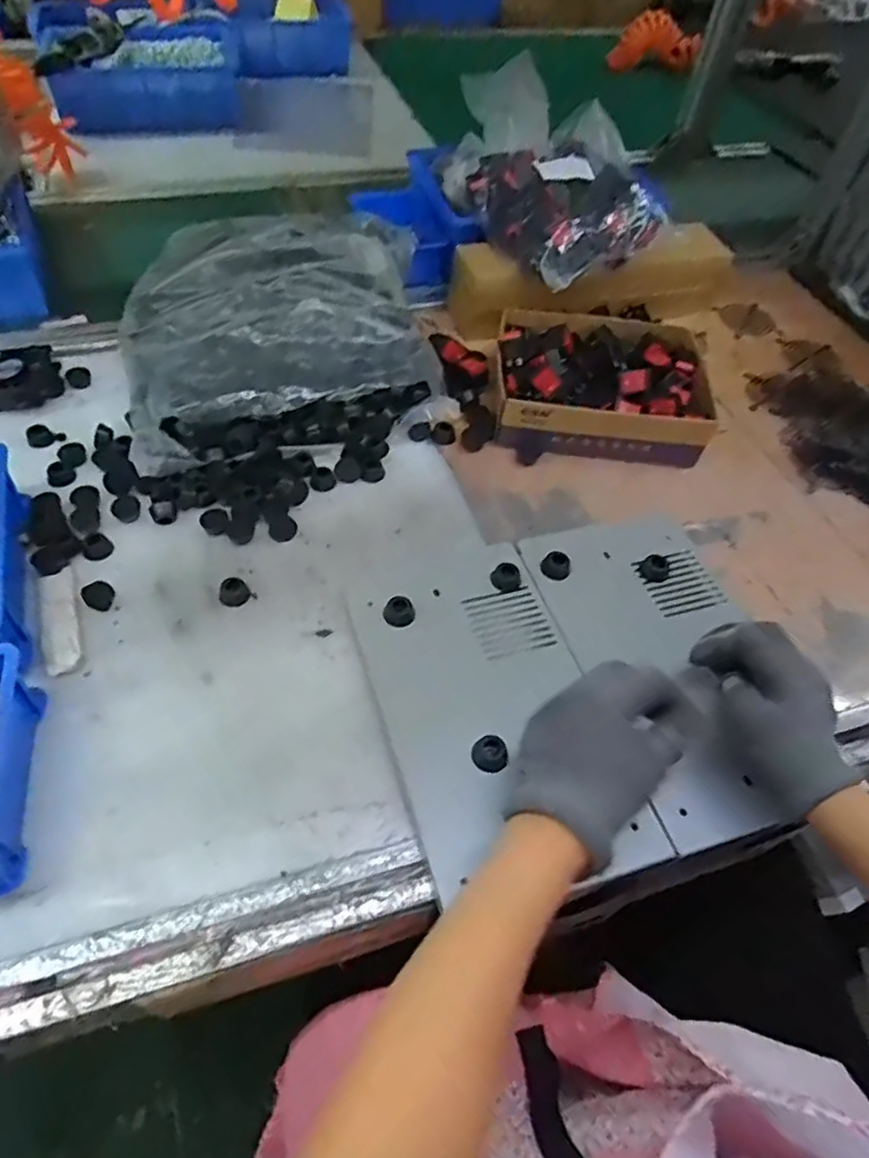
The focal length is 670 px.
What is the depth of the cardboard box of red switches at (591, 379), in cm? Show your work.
Opposite edges: (495, 375), (713, 399)
True size ≈ 22.7 cm
Size in pixels = √((713 − 495)² + (399 − 375)²) = 219 px
Distance = focal length × true size / size in pixels = 670 × 22.7 / 219 = 69.4 cm
